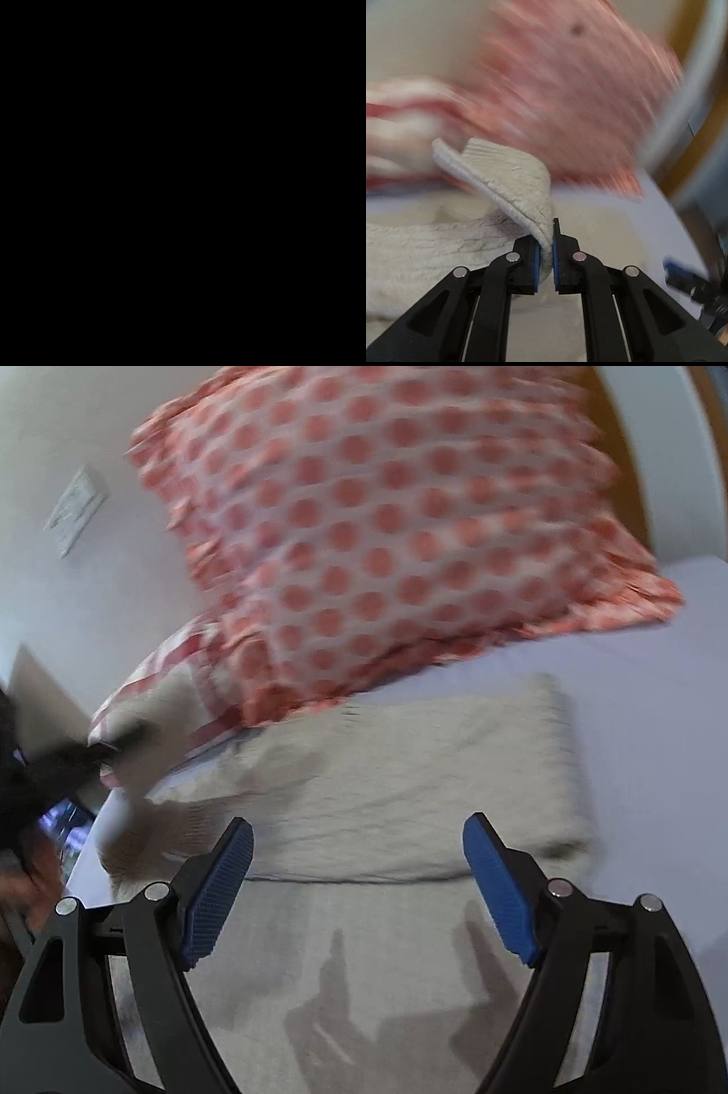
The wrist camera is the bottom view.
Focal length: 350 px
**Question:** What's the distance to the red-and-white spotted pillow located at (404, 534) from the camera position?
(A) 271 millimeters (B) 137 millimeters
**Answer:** A

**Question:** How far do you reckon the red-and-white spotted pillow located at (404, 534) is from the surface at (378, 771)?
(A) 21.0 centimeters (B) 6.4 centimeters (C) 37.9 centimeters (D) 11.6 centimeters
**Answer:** A

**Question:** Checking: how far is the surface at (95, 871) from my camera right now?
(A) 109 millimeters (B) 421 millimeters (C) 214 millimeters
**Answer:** B

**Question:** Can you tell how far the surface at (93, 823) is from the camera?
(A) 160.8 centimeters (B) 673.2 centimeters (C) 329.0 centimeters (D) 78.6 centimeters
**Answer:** D

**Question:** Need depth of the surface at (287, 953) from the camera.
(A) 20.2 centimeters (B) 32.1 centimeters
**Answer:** A

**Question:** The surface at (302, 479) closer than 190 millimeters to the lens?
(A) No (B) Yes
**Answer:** A

